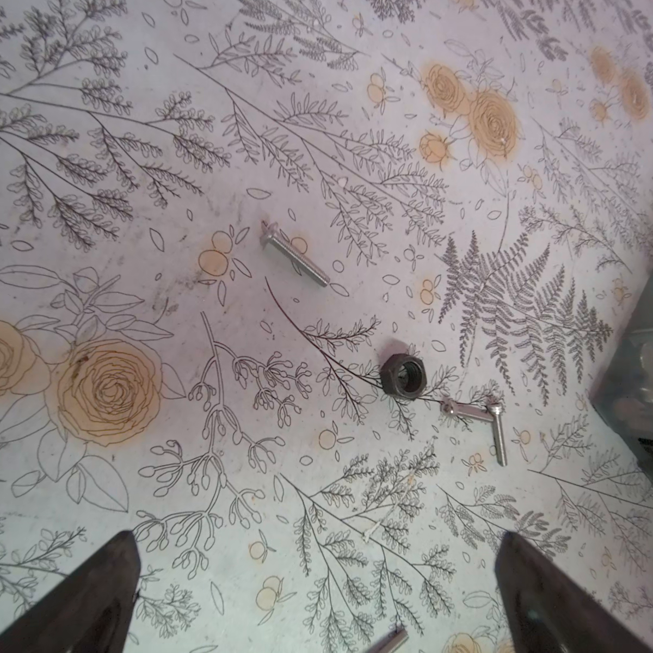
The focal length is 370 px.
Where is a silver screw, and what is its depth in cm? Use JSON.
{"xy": [271, 232], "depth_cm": 16.8}
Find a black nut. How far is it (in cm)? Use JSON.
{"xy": [401, 375], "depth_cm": 19.2}
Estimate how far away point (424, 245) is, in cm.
20.8
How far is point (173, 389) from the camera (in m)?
0.154
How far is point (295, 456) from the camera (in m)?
0.171
